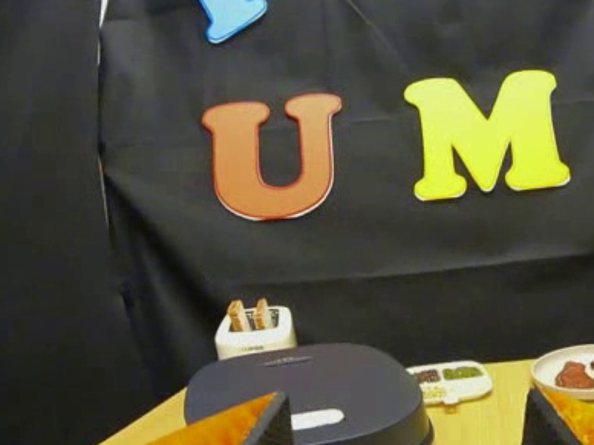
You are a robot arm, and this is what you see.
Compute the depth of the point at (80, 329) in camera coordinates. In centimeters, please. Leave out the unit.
98.7
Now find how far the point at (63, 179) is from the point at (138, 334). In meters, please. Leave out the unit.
0.415
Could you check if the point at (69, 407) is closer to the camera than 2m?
yep
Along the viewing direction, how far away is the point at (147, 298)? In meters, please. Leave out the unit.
0.997
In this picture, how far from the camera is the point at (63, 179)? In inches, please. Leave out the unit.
38.6
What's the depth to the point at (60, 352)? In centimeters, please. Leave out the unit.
93.7
